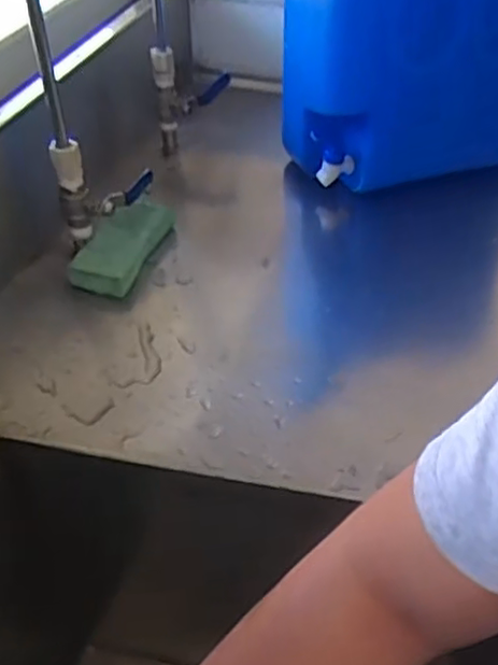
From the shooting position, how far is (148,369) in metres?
0.67

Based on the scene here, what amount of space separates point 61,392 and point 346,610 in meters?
0.39

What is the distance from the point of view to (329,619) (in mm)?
329

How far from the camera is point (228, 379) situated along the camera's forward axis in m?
0.65

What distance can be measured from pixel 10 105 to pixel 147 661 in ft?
2.09

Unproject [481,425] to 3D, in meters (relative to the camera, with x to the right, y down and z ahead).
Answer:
(0.100, 0.040, 0.287)

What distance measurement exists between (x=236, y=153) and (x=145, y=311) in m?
0.40

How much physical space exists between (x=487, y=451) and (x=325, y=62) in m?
0.64

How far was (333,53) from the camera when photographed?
79.1 cm

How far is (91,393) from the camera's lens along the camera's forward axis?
0.65 meters

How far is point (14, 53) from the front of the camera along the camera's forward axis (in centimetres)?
77.9

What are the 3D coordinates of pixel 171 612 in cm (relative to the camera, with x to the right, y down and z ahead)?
(-9.2, 34.2, 84.9)

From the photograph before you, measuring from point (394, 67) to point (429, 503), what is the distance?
613 millimetres

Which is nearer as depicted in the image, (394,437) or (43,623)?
(394,437)

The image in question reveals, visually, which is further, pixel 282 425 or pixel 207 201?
pixel 207 201

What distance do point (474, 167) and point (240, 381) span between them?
19.81 inches

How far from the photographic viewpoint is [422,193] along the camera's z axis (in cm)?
90.7

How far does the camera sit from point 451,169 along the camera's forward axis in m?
0.92

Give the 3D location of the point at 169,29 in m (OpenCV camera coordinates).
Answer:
(-0.116, -0.461, 1.123)

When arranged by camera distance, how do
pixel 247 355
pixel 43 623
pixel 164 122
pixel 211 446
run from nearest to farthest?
pixel 211 446 < pixel 247 355 < pixel 43 623 < pixel 164 122

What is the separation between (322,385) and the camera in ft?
2.18

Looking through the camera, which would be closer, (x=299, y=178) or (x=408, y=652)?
(x=408, y=652)

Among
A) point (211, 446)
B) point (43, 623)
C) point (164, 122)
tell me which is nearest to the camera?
point (211, 446)
